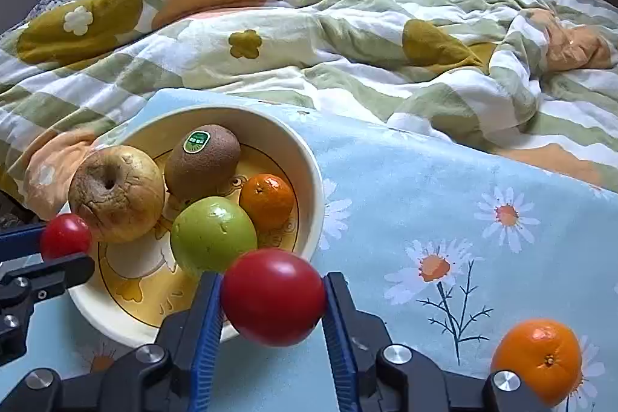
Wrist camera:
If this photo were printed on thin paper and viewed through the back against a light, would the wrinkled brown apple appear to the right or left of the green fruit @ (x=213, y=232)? right
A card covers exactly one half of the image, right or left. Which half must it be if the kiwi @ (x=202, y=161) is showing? right
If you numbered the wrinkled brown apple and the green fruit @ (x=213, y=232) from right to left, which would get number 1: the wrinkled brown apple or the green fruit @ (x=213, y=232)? the green fruit
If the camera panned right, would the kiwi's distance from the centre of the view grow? yes
